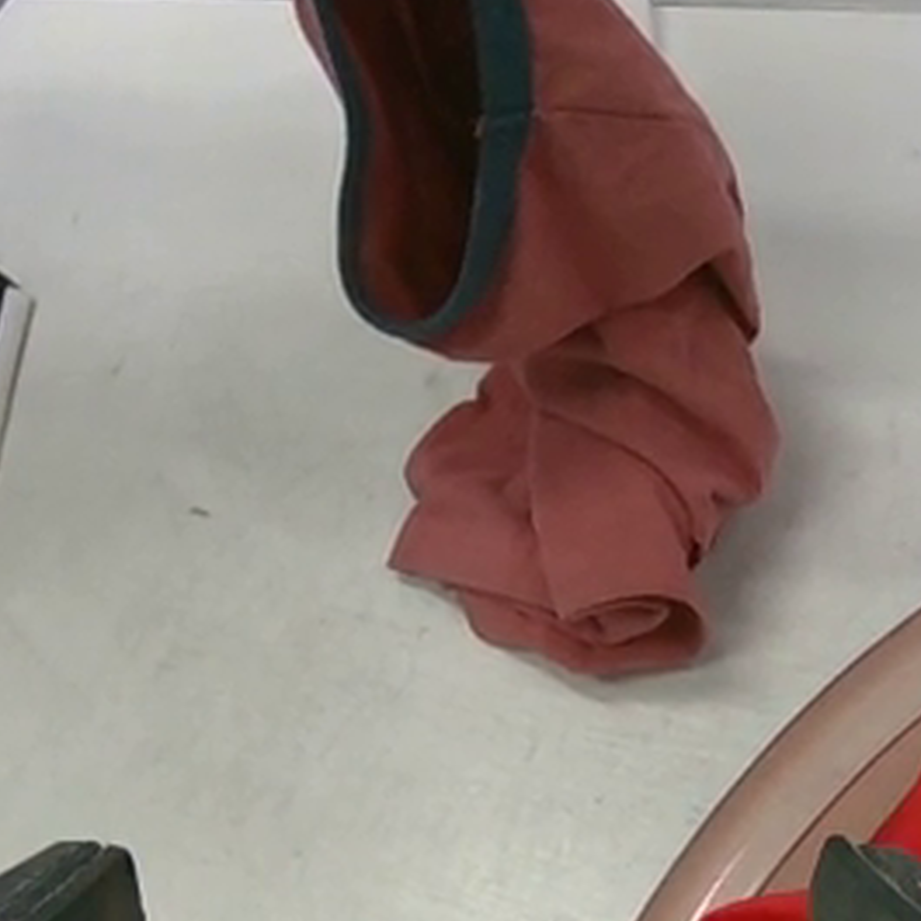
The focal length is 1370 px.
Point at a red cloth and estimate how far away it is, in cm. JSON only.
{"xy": [536, 196], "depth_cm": 42.8}
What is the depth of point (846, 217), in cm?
61.1
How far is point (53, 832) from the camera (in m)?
0.60
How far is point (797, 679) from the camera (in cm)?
51.7
